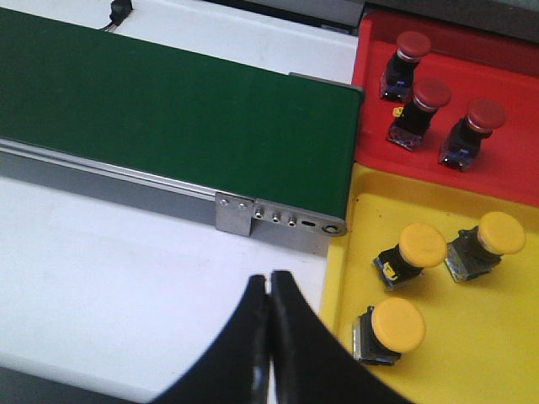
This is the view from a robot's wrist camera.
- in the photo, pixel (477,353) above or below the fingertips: Below.
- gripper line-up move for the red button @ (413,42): 15.2 cm right, 6.4 cm up.
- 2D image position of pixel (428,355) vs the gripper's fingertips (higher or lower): Lower.
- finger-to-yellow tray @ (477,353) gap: 32.2 cm.
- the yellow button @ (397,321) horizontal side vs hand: Right.
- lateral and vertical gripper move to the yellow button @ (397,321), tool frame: 8.8 cm right, 11.8 cm down.
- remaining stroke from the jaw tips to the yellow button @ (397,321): 14.6 cm.
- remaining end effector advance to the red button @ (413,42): 38.3 cm.
